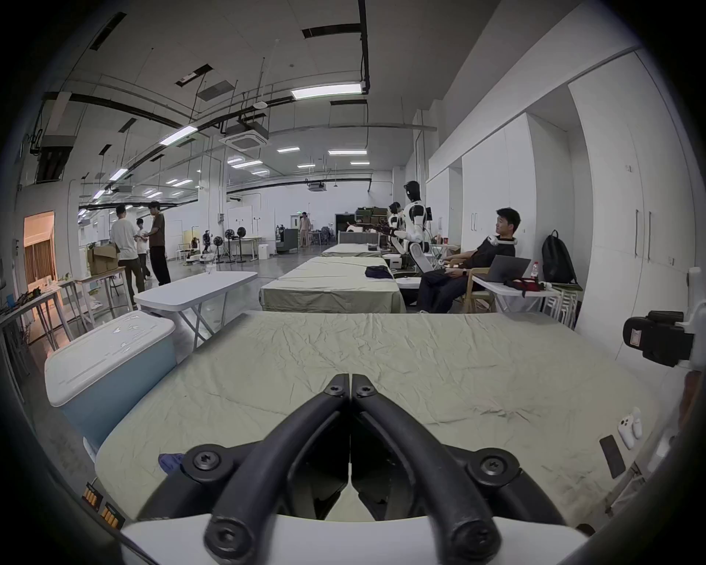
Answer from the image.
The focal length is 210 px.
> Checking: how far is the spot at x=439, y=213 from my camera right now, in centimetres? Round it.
425 cm
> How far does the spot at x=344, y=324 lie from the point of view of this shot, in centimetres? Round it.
101 cm
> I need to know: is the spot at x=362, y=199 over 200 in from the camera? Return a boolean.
true
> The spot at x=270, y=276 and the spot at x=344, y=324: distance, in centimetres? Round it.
365 cm
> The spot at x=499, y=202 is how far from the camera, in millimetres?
1986 mm
